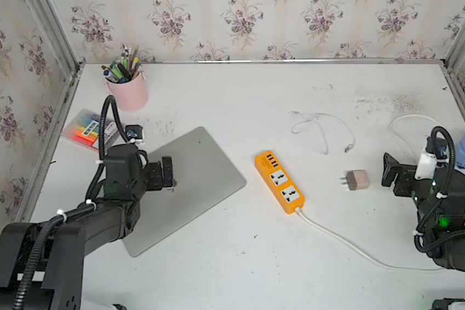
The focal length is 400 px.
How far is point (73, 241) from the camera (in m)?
0.466
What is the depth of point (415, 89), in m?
1.157
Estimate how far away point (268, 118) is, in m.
1.091
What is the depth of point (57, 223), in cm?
50.9
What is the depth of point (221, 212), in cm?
92.0
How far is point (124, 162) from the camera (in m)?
0.709
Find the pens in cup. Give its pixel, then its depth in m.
(128, 66), 1.049 m
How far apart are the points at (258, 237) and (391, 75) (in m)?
0.642
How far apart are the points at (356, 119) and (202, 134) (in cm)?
41.8
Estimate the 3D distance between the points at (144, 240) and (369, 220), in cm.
50.3
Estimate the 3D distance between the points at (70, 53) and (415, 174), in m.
0.996
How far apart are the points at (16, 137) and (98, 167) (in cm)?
40.4
